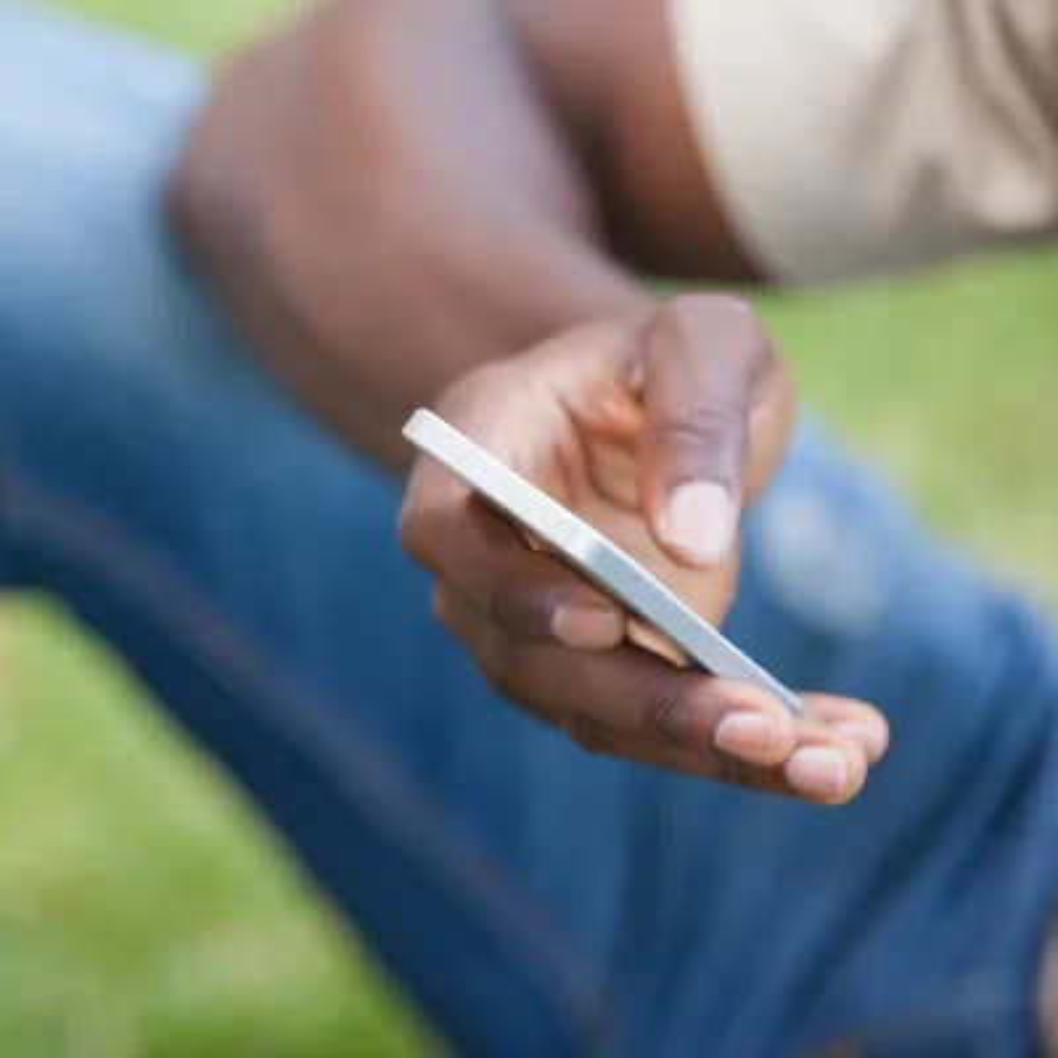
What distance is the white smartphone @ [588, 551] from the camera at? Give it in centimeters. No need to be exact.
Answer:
about 72 cm
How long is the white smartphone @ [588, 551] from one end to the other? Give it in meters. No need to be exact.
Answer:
about 0.11 m
